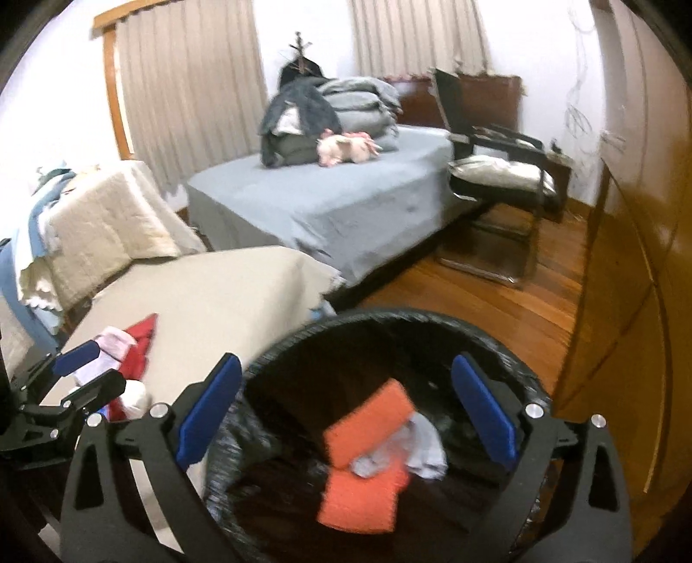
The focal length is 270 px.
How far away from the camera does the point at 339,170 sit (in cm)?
111.2

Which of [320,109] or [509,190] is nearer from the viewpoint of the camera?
[509,190]

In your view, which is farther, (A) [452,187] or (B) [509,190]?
(A) [452,187]

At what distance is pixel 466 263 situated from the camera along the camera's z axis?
3.895ft

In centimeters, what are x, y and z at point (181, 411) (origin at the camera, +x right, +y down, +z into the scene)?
(-5.7, 4.4, 7.1)

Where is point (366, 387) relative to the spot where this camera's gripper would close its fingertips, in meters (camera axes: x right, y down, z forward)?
(0.024, 0.101, 0.206)

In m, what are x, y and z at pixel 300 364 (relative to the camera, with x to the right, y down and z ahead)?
(-0.057, 0.098, 0.309)

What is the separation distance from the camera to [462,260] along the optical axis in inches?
47.68

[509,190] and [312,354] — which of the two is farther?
[509,190]

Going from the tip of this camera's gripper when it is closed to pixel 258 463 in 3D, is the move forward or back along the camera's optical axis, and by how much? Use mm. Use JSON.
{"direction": "forward", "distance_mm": 90}

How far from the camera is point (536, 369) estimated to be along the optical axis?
71.2 centimetres

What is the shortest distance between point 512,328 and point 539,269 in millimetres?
499

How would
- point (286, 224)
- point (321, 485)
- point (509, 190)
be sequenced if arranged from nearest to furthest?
point (321, 485)
point (286, 224)
point (509, 190)

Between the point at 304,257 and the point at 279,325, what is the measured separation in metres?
0.16

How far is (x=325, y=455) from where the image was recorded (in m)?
0.30

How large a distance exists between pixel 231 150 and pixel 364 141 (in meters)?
1.80

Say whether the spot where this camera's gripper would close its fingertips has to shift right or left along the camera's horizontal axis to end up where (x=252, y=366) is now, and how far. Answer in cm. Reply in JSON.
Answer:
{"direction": "left", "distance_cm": 10.9}

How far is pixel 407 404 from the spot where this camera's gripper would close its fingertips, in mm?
193

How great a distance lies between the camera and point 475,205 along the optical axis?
1394 mm

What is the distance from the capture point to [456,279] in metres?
1.14

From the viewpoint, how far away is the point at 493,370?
0.25 m

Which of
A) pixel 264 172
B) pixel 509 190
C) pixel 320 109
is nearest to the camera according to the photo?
pixel 509 190

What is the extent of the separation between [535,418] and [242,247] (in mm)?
1146

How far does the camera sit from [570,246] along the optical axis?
1.24 metres

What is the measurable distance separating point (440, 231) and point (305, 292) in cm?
114.2

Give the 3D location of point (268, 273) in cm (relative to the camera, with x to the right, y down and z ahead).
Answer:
(-13.9, -1.8, 45.4)

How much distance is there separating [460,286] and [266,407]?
102.2cm
